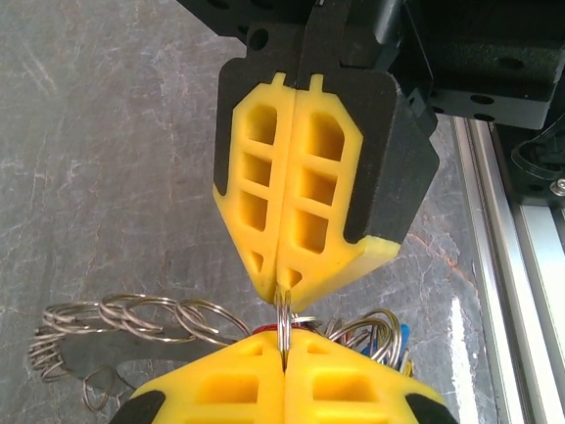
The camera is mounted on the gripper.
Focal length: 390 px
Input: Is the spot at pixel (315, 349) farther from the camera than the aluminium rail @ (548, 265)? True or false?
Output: False.
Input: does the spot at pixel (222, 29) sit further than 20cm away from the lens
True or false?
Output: False.
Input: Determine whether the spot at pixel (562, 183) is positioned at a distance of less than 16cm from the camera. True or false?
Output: False.
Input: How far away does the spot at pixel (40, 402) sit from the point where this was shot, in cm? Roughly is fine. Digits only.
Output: 23
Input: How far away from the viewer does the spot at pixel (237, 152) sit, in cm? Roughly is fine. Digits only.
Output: 11
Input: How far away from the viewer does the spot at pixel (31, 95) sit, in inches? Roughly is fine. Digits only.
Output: 16
